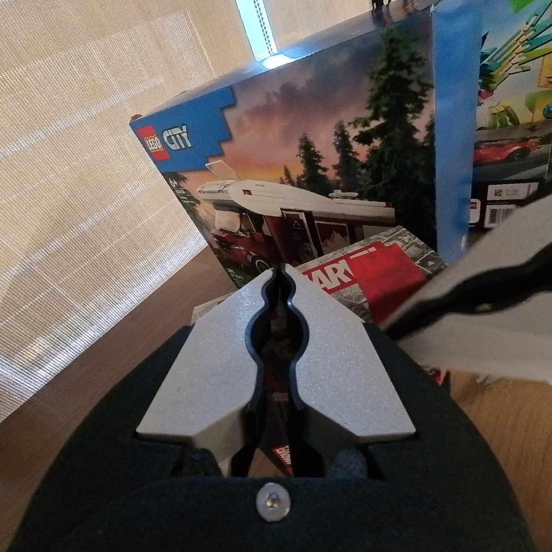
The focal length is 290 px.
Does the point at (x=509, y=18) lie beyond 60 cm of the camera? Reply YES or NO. NO.
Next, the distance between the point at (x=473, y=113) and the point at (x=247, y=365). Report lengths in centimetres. 20.6
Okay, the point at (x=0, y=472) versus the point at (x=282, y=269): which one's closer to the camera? point at (x=282, y=269)
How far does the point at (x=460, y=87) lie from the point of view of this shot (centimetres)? 15.6
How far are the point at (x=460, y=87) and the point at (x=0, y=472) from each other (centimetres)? 51.8
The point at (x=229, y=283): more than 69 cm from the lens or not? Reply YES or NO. NO.
